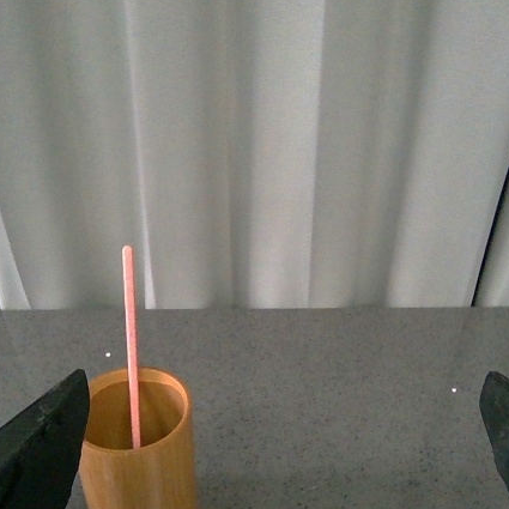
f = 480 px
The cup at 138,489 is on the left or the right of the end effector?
left
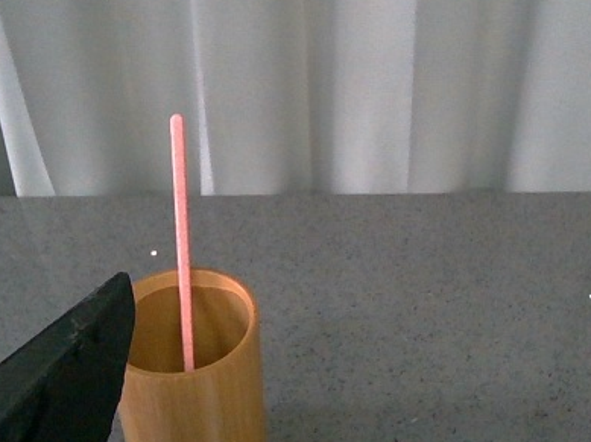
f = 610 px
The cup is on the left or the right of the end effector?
left
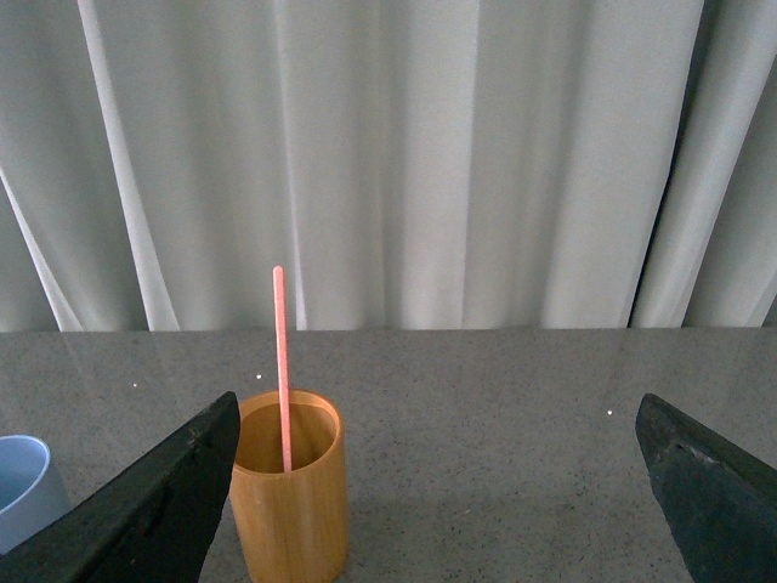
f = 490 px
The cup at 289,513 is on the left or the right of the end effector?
left
